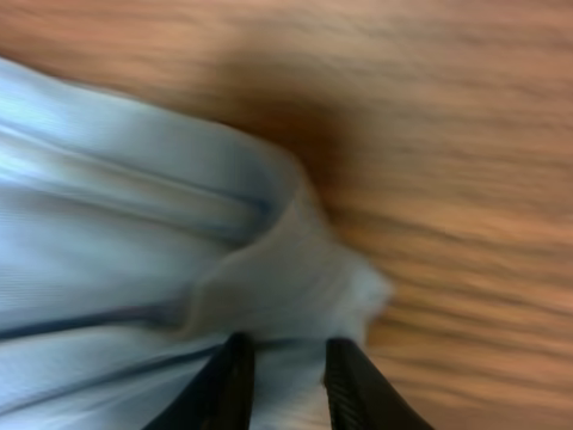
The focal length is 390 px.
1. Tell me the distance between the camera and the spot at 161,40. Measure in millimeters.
86
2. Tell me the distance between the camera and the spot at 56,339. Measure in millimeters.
102
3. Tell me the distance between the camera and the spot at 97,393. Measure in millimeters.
106
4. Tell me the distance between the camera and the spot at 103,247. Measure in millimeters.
97
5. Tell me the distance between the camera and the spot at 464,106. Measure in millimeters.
89
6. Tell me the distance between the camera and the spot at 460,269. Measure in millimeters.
98
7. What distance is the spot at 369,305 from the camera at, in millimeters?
100
